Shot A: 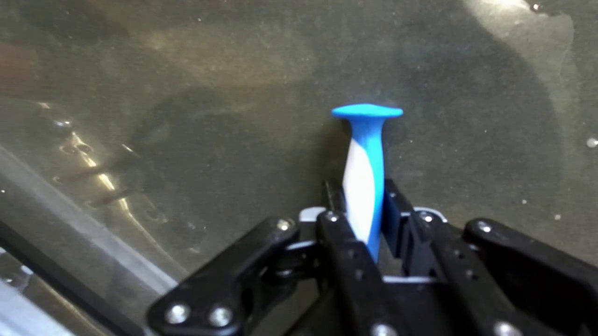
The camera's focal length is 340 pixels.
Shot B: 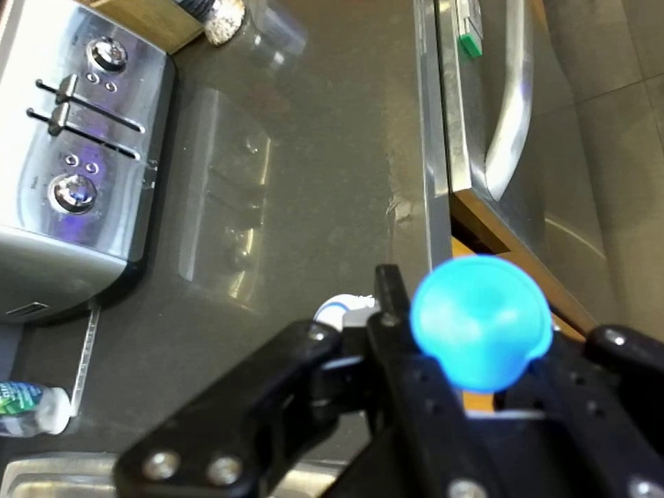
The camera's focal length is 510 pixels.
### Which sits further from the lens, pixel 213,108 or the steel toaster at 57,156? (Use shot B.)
pixel 213,108

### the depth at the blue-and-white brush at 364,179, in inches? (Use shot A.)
5.8

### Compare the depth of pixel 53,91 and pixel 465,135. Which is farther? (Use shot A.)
pixel 53,91

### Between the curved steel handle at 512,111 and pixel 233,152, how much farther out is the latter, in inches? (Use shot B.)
3.5

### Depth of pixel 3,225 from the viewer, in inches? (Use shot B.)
16.9

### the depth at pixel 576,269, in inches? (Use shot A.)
3.9

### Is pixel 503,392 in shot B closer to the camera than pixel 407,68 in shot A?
Yes

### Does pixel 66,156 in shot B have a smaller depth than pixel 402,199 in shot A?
No

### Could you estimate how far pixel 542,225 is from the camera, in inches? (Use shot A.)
6.2

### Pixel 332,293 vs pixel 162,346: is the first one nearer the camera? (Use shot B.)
Yes

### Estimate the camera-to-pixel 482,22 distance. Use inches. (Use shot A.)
5.6

